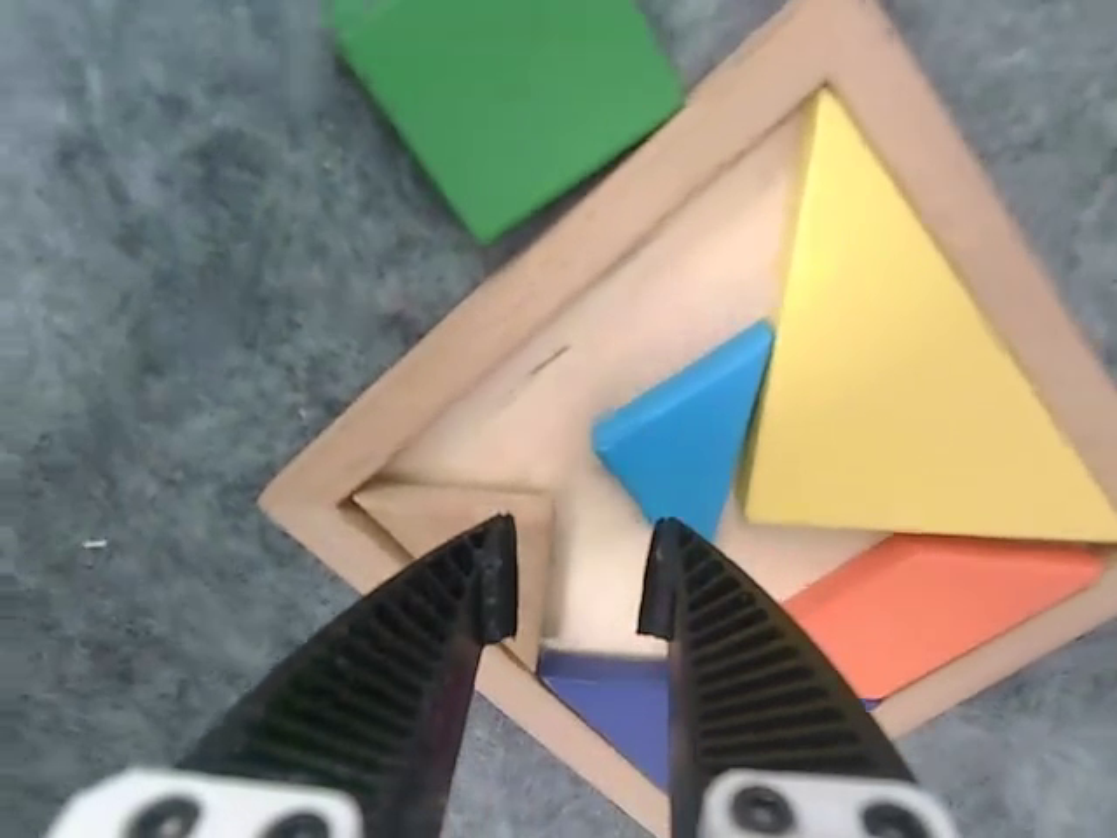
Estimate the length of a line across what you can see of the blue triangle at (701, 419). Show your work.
True size ≈ 2.0 cm
Edge pixels: (632, 400), (746, 432)
Size in the image = √((746 - 632)² + (432 - 400)²) = 118 px
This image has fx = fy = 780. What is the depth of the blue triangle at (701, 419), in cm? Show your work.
Depth = focal length × true size / size in the image = 780 × 2.0 / 118 = 13.2 cm
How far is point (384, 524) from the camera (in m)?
0.144
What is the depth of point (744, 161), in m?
0.119
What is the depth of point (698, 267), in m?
0.126
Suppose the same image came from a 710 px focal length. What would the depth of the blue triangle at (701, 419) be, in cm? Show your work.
Depth = focal length × true size / size in the image = 710 × 2.0 / 118 = 12.0 cm
